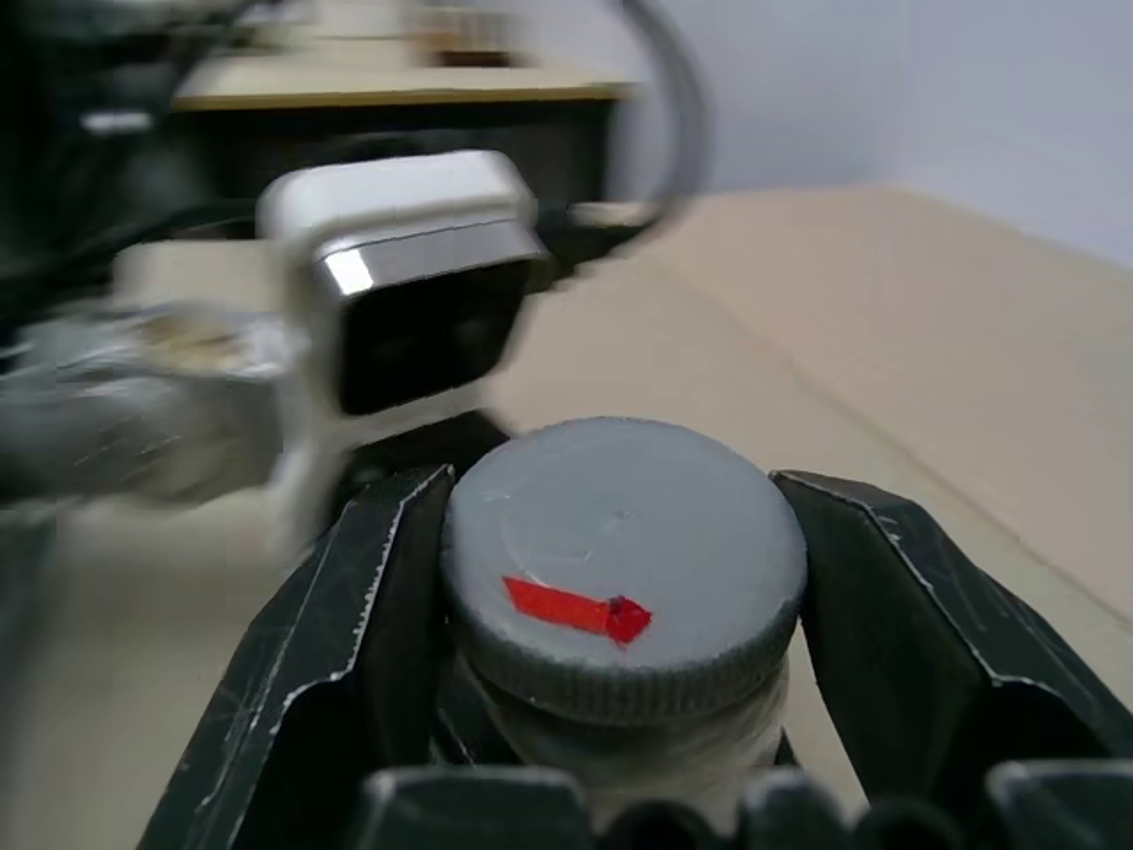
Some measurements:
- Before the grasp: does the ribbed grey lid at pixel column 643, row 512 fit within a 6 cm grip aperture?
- Yes.
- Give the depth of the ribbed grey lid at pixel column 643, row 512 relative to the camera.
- 9.1 cm.
